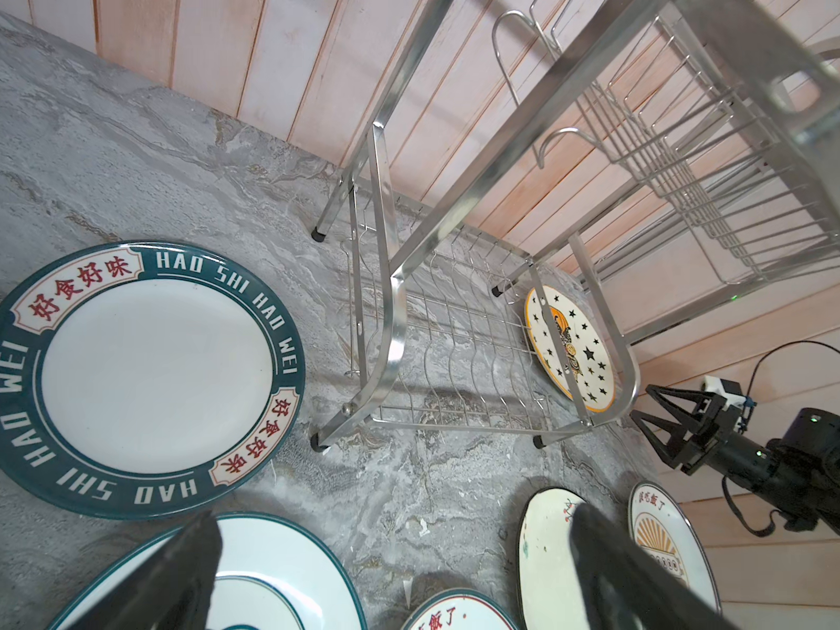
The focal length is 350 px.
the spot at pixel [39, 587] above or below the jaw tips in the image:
Below.
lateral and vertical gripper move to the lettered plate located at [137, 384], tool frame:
Left 18.7 centimeters, down 6.4 centimeters.
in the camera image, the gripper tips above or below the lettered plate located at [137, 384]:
Below.
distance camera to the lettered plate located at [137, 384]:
25.5 centimeters.
